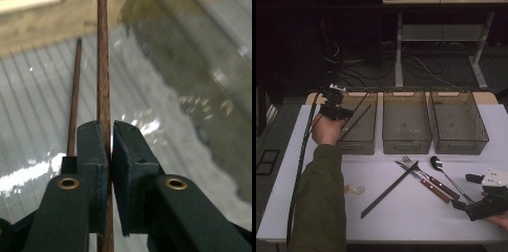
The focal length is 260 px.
(1) Could you estimate how far the spot at (30, 166) is from the camera?
Solution: Roughly 17.4cm
(2) Could you estimate how far the spot at (90, 51) is from the camera?
Solution: Roughly 23.1cm
(3) Could you estimate how far the spot at (37, 192) is from the camera?
Solution: Roughly 16.8cm
(4) Could you estimate how far the spot at (32, 48) is from the camera?
Solution: Roughly 21.6cm
